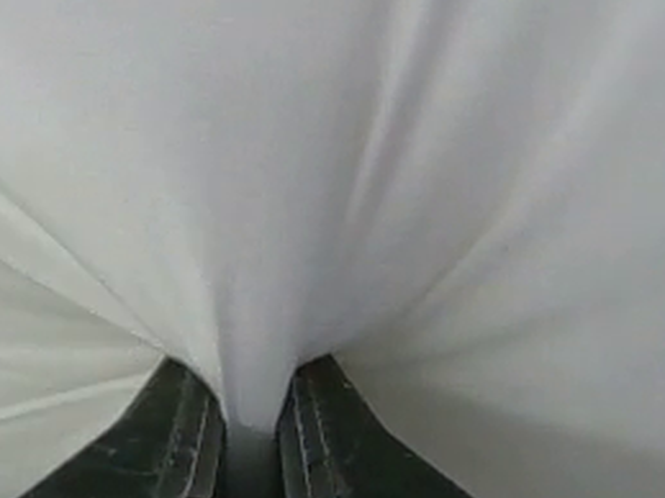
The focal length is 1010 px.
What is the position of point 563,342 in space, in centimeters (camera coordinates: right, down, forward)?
(3.1, 1.2, 13.8)

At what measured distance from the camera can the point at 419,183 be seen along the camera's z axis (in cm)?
13.6

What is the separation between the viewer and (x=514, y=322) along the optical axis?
0.456ft

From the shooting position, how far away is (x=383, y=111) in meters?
0.136

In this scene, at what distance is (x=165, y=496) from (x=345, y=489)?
0.015 metres

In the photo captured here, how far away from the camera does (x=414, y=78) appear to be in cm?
13.7

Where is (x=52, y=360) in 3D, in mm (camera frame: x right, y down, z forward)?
(-42, 17, 149)

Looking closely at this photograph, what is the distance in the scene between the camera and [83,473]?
0.294 ft

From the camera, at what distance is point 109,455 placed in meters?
0.095

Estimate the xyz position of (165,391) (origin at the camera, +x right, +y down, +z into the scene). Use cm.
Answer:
(-1.9, 1.6, 11.4)

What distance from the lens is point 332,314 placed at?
134 millimetres

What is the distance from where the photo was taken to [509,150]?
0.449ft

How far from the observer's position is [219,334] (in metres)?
0.128
